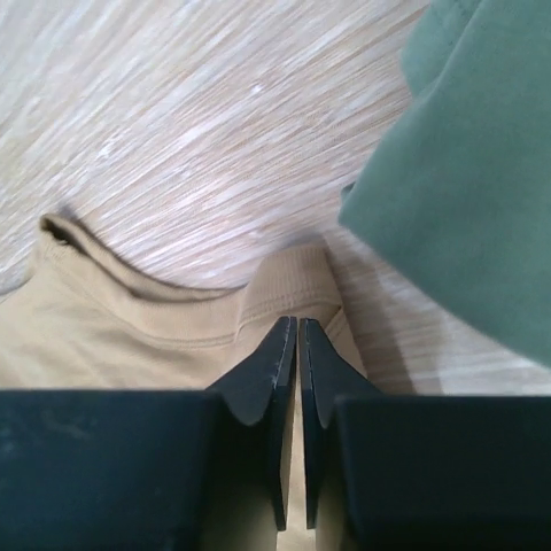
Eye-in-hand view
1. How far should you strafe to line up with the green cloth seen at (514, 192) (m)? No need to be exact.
Right by 0.05 meters.
